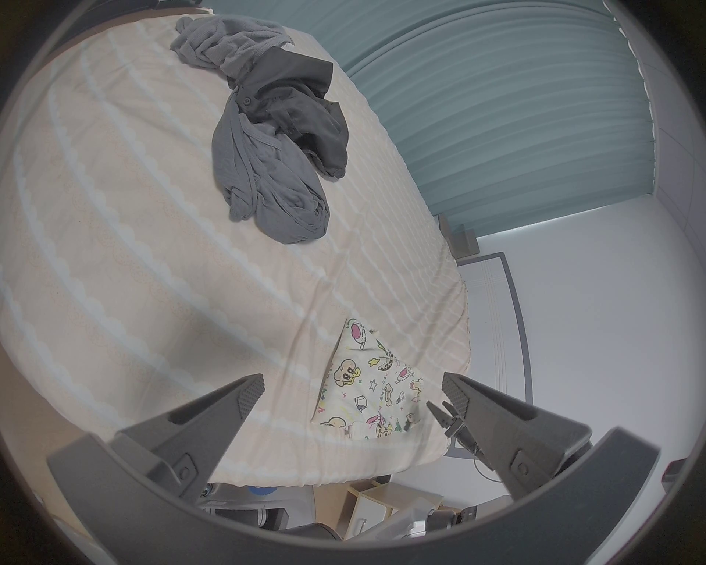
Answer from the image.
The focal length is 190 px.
The point at (x=355, y=391) and the point at (x=232, y=267) differ in depth, and the closer of them is the point at (x=232, y=267).
The front-to-back separation from the point at (x=305, y=167) back to the point at (x=396, y=302) is 24.7 centimetres.
Of the pair the point at (x=462, y=350) and the point at (x=320, y=421), the one farther out is the point at (x=462, y=350).
The point at (x=350, y=239) lies at roughly 42.6 centimetres from the camera.
The distance separating the point at (x=350, y=239) and the point at (x=232, y=267) is roughly 26.8 centimetres.
The real-world distance between the point at (x=305, y=167) and the point at (x=320, y=421) is approximately 41.4 centimetres.
